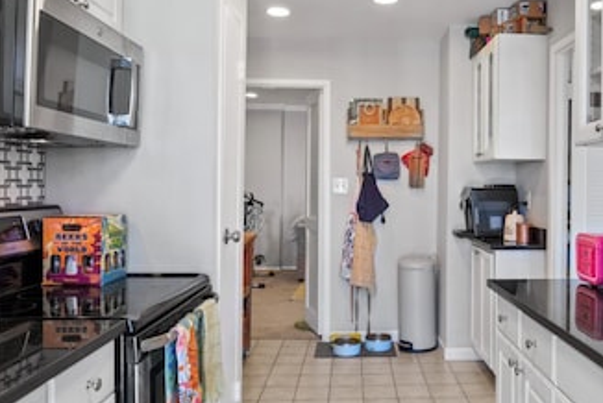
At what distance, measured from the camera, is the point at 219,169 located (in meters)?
2.37

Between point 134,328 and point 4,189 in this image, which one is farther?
point 4,189

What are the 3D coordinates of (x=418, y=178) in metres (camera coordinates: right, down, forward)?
(0.90, -0.18, 4.24)

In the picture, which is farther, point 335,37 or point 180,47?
point 335,37

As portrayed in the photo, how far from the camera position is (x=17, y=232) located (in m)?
2.09

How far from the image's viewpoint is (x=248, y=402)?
328 cm

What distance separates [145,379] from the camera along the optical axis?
64.8 inches

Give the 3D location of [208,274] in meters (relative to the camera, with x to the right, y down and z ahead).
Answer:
(-0.36, 0.29, 2.33)

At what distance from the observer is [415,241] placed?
4311 mm

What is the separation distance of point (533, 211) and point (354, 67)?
5.74 feet

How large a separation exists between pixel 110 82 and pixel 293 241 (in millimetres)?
5877

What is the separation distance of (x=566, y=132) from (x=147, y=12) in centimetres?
227

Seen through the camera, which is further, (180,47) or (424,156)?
(424,156)

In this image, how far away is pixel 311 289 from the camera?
188 inches

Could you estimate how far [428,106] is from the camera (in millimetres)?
4262

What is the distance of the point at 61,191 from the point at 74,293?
574 millimetres

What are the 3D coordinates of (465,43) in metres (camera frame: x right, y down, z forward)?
(1.15, -1.11, 3.84)

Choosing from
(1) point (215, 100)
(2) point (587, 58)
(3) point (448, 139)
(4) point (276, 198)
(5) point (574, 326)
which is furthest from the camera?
(4) point (276, 198)

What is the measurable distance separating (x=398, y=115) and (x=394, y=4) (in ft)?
3.02

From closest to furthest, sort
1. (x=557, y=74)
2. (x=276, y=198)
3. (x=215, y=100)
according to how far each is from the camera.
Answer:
(x=215, y=100) → (x=557, y=74) → (x=276, y=198)

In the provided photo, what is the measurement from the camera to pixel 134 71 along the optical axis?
7.36ft

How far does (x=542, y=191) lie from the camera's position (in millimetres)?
3263

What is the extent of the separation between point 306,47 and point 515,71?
170 cm
